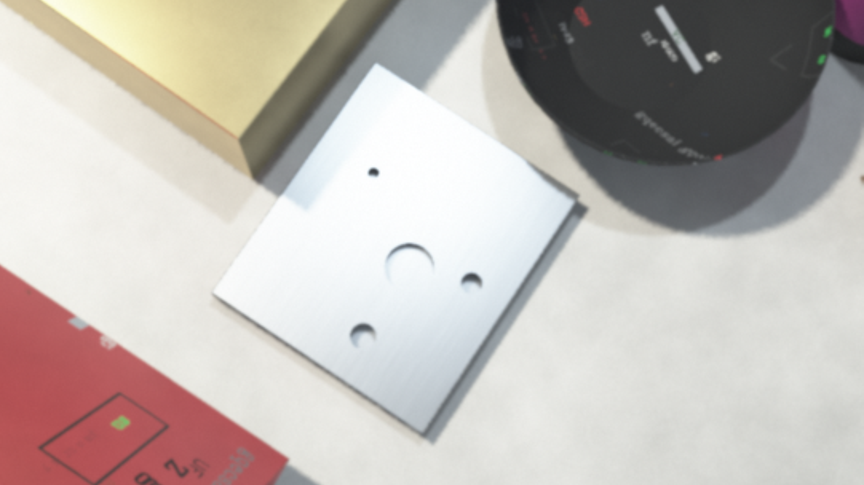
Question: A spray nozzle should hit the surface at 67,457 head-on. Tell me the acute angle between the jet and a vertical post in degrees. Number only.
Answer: 62

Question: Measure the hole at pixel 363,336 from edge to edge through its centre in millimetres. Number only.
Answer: 9

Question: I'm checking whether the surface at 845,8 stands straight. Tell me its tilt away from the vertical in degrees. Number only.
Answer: 0

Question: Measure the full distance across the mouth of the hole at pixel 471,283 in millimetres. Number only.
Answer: 8

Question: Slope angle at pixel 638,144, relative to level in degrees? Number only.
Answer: 47

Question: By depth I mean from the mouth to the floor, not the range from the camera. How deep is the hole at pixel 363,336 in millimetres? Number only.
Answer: 6

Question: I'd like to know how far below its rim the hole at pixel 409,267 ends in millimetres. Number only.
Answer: 4

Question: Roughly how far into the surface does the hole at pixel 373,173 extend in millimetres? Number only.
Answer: 6

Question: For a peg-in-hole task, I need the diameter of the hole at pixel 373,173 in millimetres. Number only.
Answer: 5

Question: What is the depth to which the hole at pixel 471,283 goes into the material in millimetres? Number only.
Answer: 6

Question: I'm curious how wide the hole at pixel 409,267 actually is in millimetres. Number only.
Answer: 18

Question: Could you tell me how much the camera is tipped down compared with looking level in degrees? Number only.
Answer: 77

